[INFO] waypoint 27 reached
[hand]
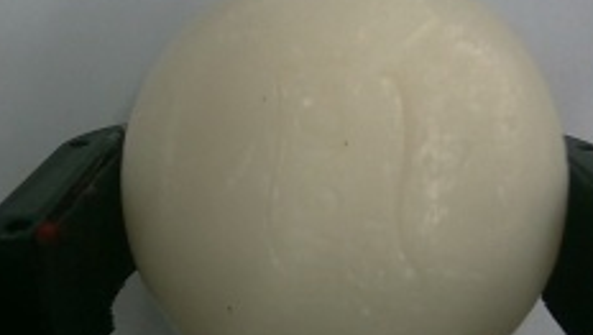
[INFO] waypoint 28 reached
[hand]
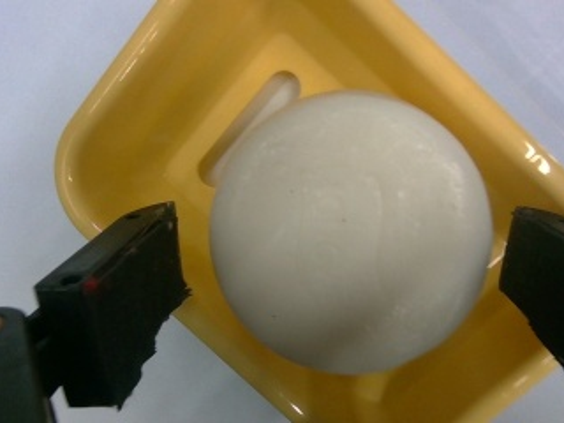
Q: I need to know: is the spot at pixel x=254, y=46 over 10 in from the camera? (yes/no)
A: no
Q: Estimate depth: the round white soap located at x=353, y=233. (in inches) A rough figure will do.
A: 3 in
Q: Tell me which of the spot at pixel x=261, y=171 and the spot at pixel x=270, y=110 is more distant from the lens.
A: the spot at pixel x=270, y=110
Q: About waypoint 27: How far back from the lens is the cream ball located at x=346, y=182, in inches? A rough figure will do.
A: 3 in
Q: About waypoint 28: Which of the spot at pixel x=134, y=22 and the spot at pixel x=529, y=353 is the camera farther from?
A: the spot at pixel x=134, y=22
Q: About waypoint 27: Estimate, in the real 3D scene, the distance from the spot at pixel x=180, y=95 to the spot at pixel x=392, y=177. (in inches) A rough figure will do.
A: 1 in
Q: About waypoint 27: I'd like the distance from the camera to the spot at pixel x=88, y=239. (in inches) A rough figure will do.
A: 3 in
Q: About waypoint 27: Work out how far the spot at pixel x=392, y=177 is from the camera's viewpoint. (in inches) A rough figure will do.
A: 3 in
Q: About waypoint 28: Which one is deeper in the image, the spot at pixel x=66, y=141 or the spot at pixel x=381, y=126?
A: the spot at pixel x=66, y=141
